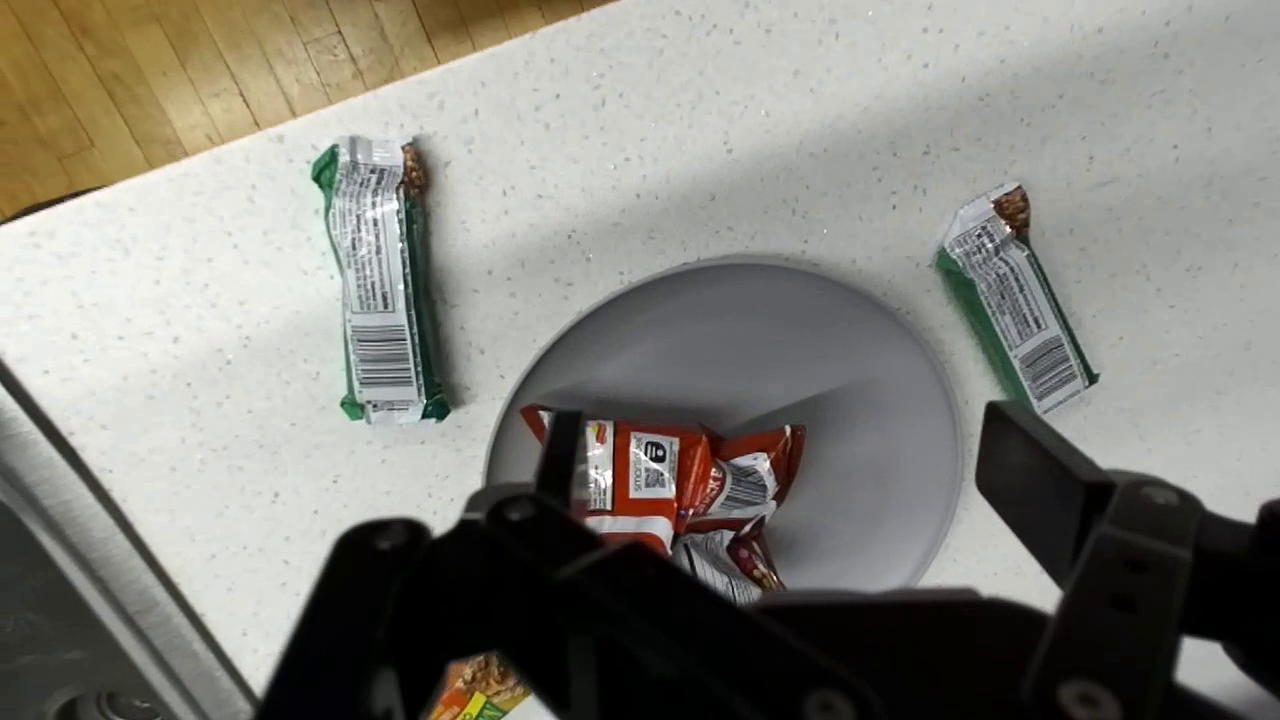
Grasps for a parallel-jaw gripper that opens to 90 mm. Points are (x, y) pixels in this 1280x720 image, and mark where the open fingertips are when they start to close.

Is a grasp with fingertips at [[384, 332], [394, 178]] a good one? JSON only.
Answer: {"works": false, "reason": "too_narrow"}

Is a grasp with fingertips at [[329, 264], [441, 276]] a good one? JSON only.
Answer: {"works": true}

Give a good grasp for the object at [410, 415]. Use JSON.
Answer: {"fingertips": [[326, 283], [452, 281]]}

